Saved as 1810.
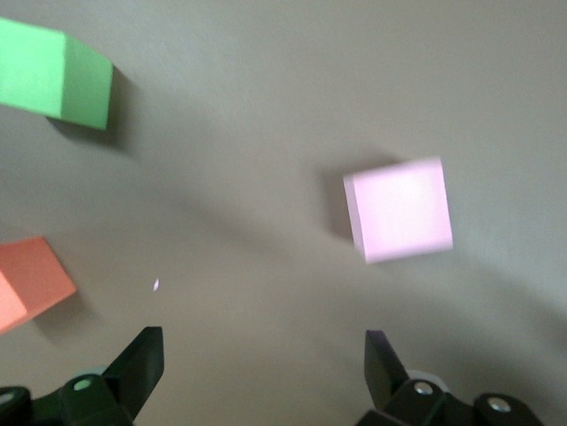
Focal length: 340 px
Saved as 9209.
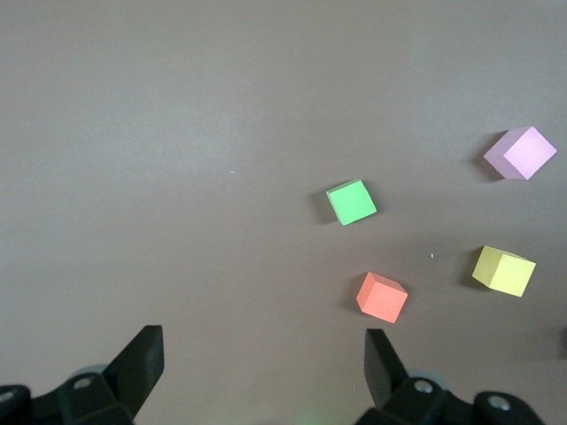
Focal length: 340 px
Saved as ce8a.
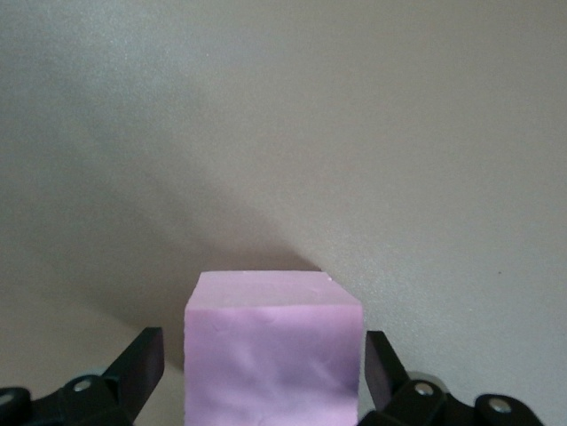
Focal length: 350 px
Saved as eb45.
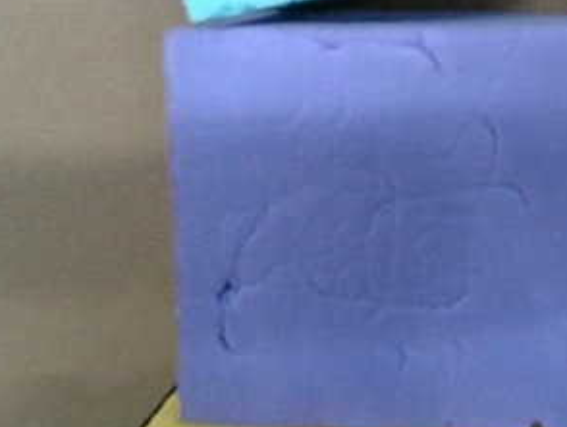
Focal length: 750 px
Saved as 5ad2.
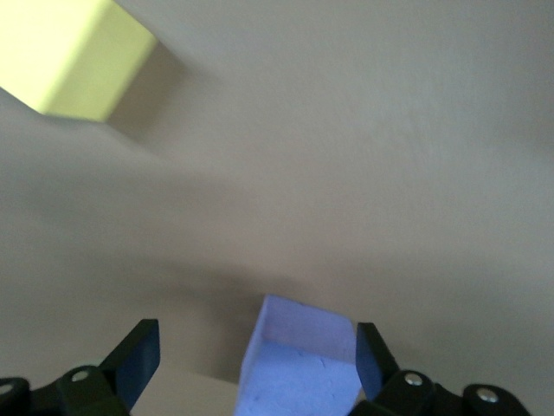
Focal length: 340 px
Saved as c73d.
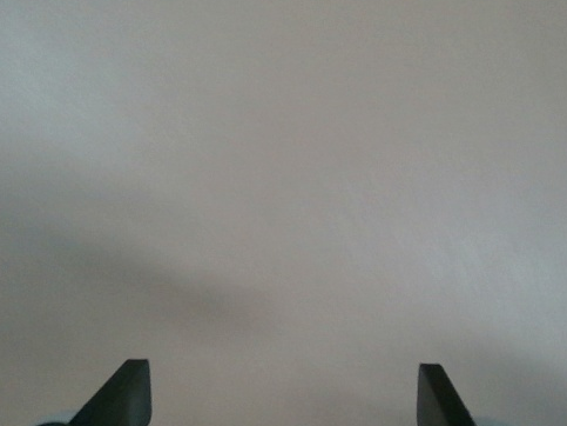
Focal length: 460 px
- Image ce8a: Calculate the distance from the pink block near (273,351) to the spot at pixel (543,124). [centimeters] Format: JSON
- {"value_cm": 19.4}
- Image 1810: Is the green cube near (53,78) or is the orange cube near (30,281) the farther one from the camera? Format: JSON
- {"value": "orange cube"}
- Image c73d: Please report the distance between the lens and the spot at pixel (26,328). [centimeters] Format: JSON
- {"value_cm": 33.0}
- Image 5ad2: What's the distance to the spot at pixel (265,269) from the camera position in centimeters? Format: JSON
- {"value_cm": 23.2}
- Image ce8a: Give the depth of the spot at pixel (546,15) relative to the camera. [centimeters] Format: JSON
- {"value_cm": 18.9}
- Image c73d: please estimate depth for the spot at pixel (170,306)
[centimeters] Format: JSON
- {"value_cm": 33.2}
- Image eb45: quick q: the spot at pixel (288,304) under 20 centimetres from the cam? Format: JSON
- {"value": true}
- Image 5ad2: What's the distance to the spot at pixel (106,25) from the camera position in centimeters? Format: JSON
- {"value_cm": 15.7}
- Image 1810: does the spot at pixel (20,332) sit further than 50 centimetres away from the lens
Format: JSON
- {"value": false}
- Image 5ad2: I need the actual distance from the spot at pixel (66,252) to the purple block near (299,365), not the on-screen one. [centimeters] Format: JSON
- {"value_cm": 17.4}
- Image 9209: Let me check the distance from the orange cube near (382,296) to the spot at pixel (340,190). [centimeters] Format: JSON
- {"value_cm": 20.0}
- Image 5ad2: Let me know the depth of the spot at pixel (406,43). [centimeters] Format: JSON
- {"value_cm": 20.5}
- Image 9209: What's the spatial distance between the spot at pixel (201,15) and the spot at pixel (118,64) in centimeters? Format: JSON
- {"value_cm": 17.0}
